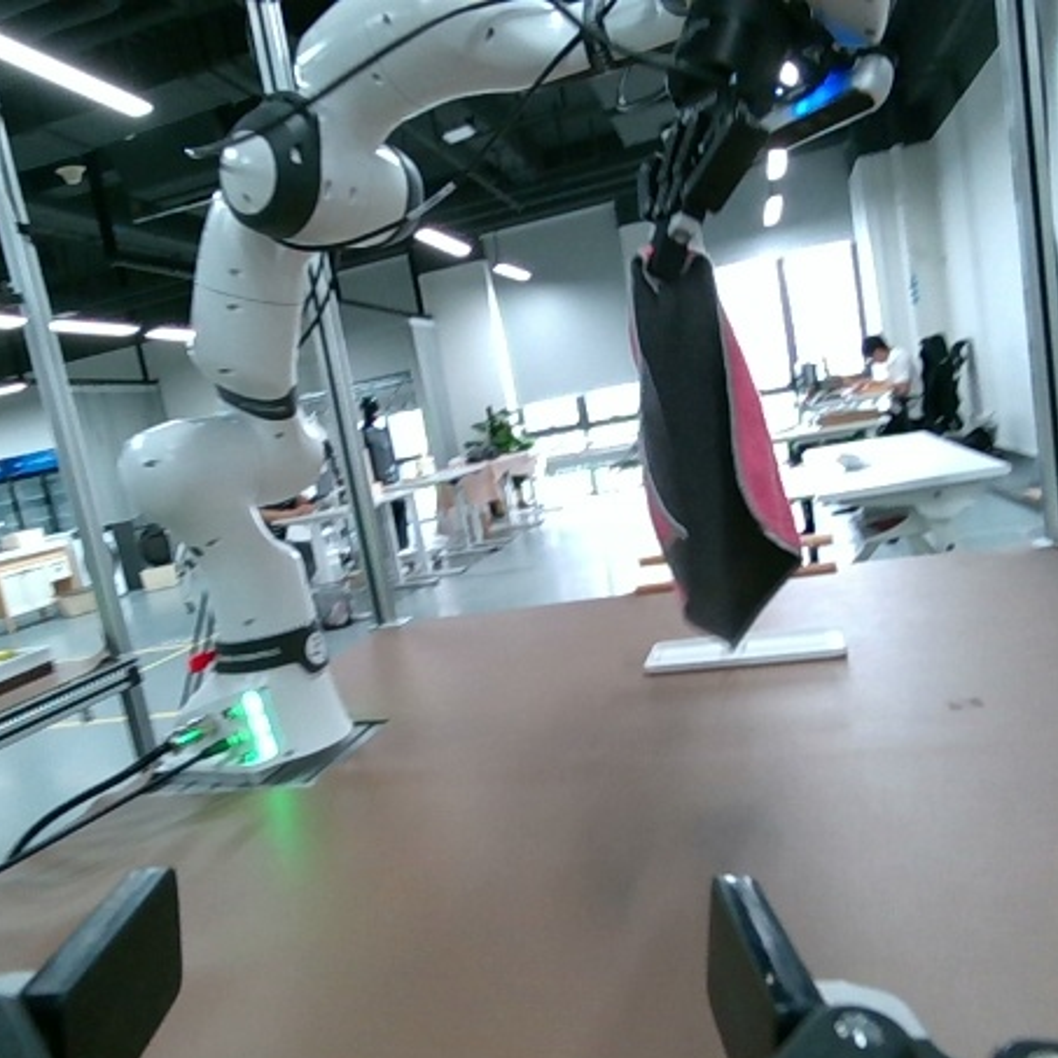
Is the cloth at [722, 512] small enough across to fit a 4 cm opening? No.
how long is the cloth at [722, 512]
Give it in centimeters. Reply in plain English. The span of the cloth at [722, 512] along its longest direction is 27.2 cm.
